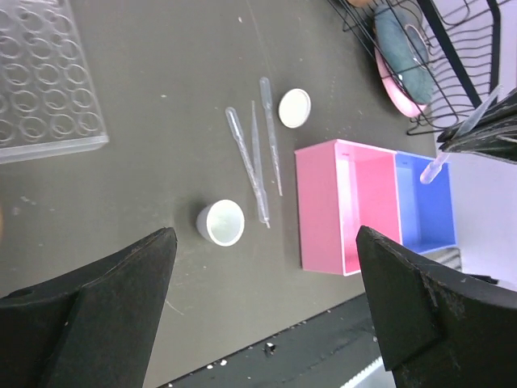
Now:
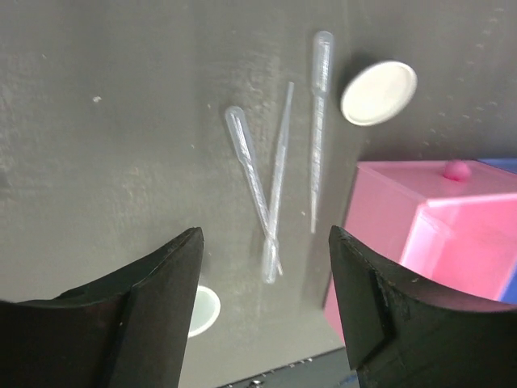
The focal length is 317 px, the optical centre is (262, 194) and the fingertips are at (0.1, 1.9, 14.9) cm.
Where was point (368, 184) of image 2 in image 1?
[304, 158]
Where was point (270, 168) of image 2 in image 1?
[251, 144]
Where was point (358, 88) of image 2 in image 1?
[285, 104]
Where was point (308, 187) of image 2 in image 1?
[272, 163]
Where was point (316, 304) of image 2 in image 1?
[296, 263]
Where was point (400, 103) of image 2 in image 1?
[306, 113]
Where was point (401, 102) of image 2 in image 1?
[306, 112]
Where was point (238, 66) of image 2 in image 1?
[228, 91]
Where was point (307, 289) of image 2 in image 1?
[287, 248]
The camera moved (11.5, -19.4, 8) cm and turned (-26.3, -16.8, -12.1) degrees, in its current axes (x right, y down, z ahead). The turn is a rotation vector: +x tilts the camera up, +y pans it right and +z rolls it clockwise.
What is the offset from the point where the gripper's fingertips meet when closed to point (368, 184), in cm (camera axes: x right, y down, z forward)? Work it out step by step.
In image 1: (304, 158)
Lens distortion: small
Without the rotation = (304, 158) rotated by (26.3, 16.8, 12.1) degrees = (452, 2)
Parallax in y = 2 - 184 = -182 px
Pixels from centre = 2 - 194 = -192 px
Depth = (focal length × move down - pixels from centre × move ahead) / parallax = (317 × (-19.4) - (-192) × 8) / (-182) = (-6149.8 - (-1536)) / (-182) = -4613.8 / (-182) = 25.4 cm
Right of the camera = (x - centre x) × depth / focal length = (368 - 262) × 25.4 / 317 = 8.5 cm
Down from the camera = (y - centre y) × depth / focal length = (184 - 194) × 25.4 / 317 = -0.8 cm
From the fingertips = (right, down, depth) - fingertips = (8.5, -0.8, 25.4) - (0.1, 1.9, 14.9) = (8.4, -2.7, 10.5) cm
Would the fingertips close on that exact spot? no
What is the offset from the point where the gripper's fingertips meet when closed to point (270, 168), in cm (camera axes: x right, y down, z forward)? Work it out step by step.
In image 1: (251, 144)
Lens distortion: small
Without the rotation = (251, 144) rotated by (26.3, 16.8, 12.1) degrees = (387, -27)
Parallax in y = -27 - 168 = -195 px
Pixels from centre = -27 - 194 = -221 px
Depth = (focal length × move down - pixels from centre × move ahead) / parallax = (317 × (-19.4) - (-221) × 8) / (-195) = (-6149.8 - (-1768)) / (-195) = -4381.8 / (-195) = 22.5 cm
Right of the camera = (x - centre x) × depth / focal length = (270 - 262) × 22.5 / 317 = 0.6 cm
Down from the camera = (y - centre y) × depth / focal length = (168 - 194) × 22.5 / 317 = -1.8 cm
From the fingertips = (right, down, depth) - fingertips = (0.6, -1.8, 22.5) - (0.1, 1.9, 14.9) = (0.5, -3.7, 7.6) cm
Would the fingertips close on that exact spot? no
